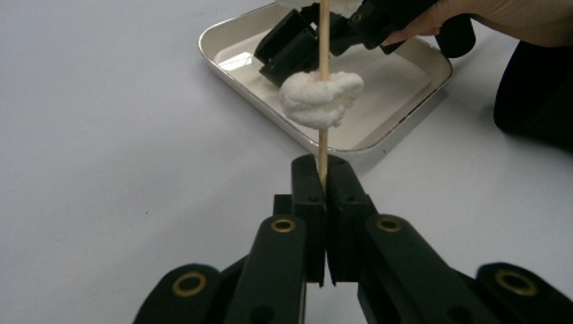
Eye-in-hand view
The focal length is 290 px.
Operator: How far into the scene is the spot at x=79, y=22, counting from the camera?
Robot: Roughly 9.3 inches
Operator: Now find how far the spot at x=311, y=201 is from the spot at x=420, y=127.
Robot: Roughly 6.5 inches
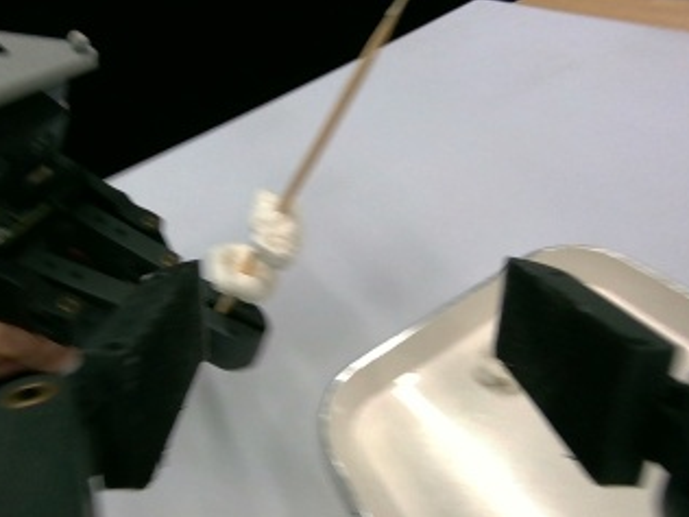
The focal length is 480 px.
Operator: How far into the scene is the spot at x=504, y=487, counting from the camera?
Robot: Roughly 6.7 inches
Operator: Now find how far the spot at x=557, y=302 is from the spot at x=38, y=354.
Robot: Roughly 7.7 inches
